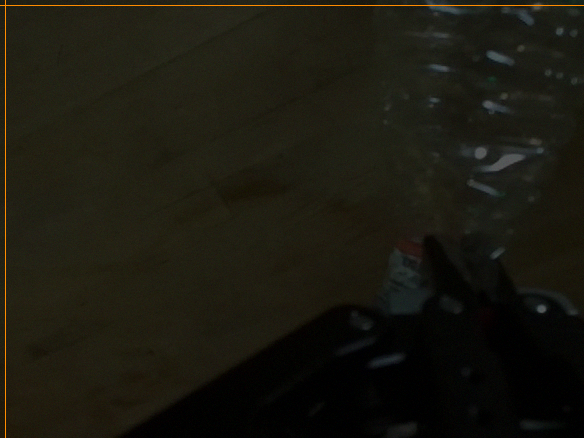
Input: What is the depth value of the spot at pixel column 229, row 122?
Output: around 0.350 meters
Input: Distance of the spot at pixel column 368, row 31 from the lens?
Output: around 0.328 meters
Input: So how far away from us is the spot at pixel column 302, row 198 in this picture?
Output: around 0.372 meters
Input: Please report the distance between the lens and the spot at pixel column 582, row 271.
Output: around 0.396 meters
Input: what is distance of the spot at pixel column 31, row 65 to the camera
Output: around 0.338 meters
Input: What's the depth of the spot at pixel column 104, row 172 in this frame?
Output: around 0.364 meters
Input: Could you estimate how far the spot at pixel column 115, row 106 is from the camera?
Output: around 0.347 meters
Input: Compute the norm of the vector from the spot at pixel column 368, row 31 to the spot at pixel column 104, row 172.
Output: around 0.163 meters
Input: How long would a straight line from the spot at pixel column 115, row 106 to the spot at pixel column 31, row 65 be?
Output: around 0.045 meters
